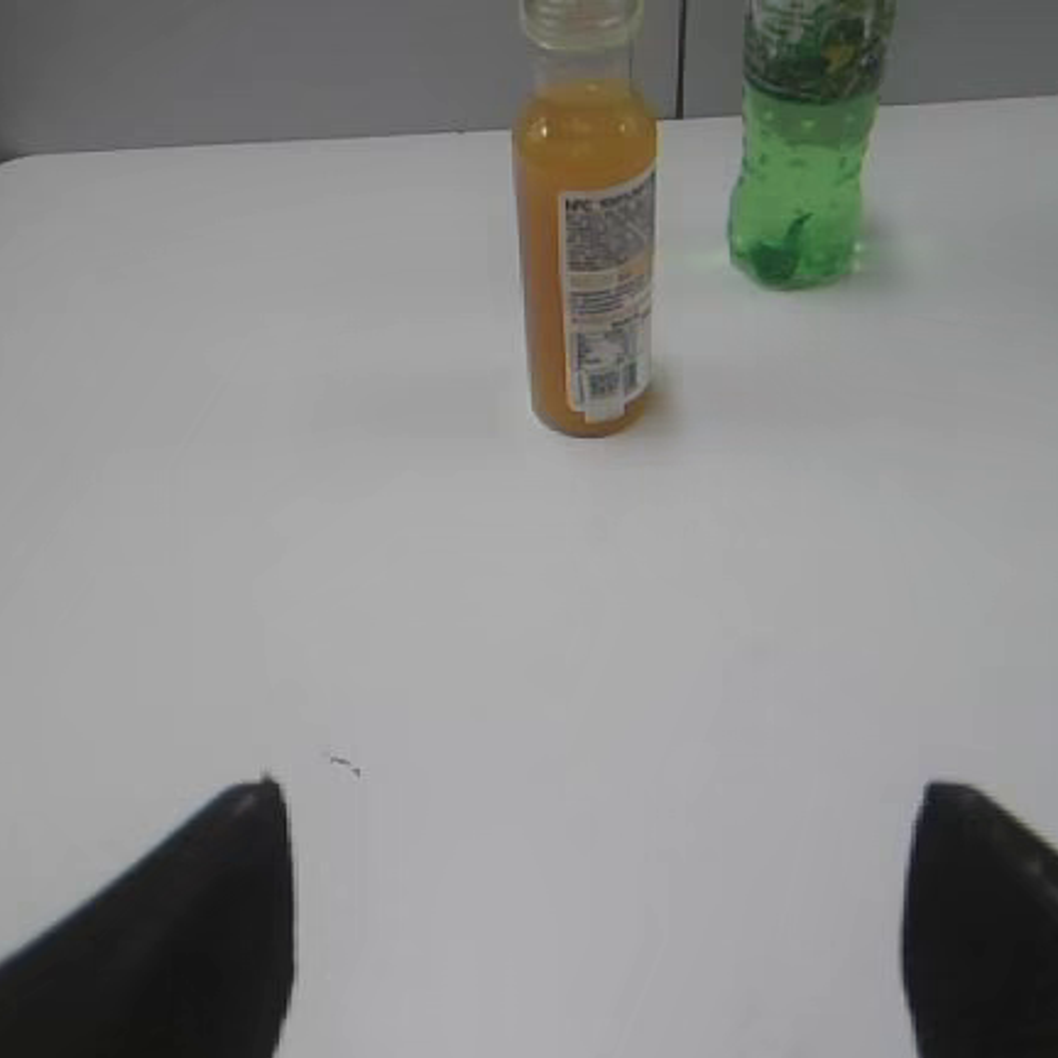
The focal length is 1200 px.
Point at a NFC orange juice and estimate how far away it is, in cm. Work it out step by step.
Position in the image: (586, 246)
Endpoints: (517, 219), (655, 219)
Size in the image = 655 − 517 = 138 px
Actual size ≈ 5.0 cm
Distance from the camera = focal length × actual size ÷ size in the image = 1200 × 5.0 ÷ 138 = 43.5 cm
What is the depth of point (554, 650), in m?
0.431
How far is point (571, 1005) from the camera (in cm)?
34.4
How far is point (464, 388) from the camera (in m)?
0.531
